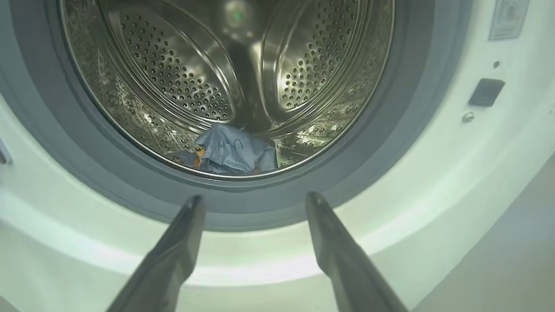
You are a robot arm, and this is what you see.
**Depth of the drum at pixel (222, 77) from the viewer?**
53.5 cm

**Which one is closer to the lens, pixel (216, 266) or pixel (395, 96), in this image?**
Pixel (395, 96)

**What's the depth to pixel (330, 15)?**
50.2 cm

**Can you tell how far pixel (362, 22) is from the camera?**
51.1 cm

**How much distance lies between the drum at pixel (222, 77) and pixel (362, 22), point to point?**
30.6 cm

